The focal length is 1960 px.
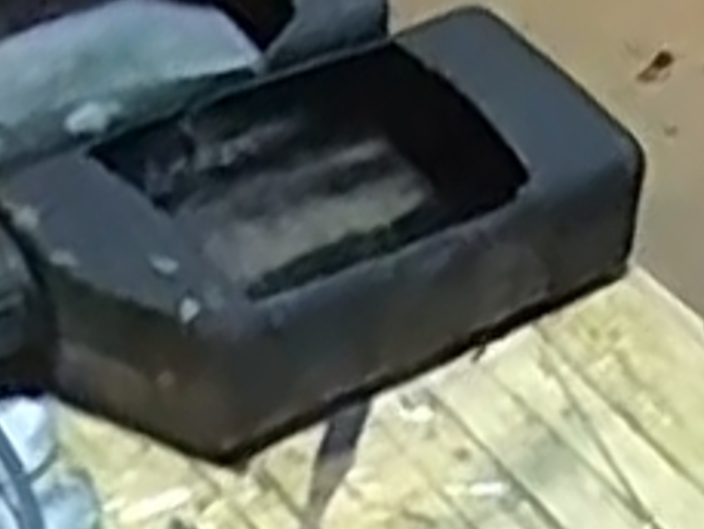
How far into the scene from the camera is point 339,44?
0.710 meters

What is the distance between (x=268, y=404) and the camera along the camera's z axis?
62.0 centimetres

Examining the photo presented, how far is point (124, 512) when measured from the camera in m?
0.621

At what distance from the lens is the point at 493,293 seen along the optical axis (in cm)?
65.9

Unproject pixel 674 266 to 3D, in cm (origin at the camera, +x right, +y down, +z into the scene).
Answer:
(26.4, 0.1, 159.1)

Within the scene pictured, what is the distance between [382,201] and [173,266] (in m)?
0.124

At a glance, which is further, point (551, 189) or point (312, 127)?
point (312, 127)

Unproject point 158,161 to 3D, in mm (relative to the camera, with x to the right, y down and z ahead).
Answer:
(-68, -36, 698)

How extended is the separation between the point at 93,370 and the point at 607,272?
0.191m

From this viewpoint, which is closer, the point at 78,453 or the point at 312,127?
the point at 78,453

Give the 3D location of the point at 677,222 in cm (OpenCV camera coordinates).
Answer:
(26.8, -3.4, 160.2)

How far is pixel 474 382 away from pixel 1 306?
161 millimetres

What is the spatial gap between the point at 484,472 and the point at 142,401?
11.3cm

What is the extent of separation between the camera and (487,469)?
643 millimetres

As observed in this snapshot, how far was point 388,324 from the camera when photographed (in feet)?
2.110

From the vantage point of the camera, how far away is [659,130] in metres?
1.601

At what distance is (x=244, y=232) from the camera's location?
708 mm

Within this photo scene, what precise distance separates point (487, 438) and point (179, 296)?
11.8cm

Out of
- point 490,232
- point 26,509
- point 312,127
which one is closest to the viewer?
point 26,509

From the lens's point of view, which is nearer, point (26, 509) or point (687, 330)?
point (26, 509)

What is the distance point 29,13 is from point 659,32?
0.993 metres

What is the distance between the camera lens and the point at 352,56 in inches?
28.09

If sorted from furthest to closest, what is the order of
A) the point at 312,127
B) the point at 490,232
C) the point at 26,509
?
the point at 312,127, the point at 490,232, the point at 26,509
